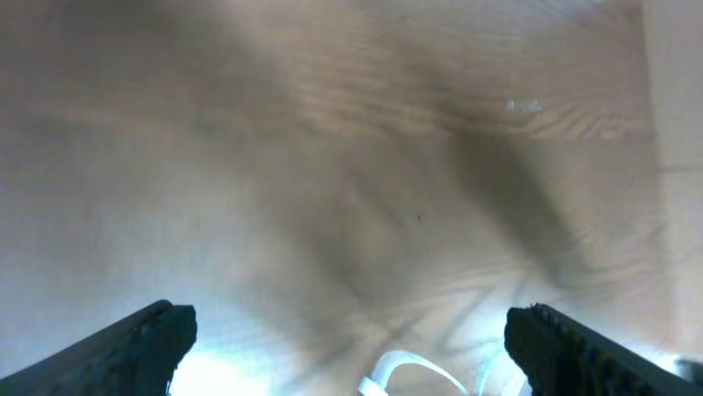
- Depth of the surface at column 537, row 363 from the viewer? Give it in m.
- 0.091 meters
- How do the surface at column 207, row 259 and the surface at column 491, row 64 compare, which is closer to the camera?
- the surface at column 207, row 259
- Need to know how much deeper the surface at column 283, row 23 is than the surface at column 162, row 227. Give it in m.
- 0.058 meters
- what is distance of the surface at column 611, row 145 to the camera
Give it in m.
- 0.646 meters
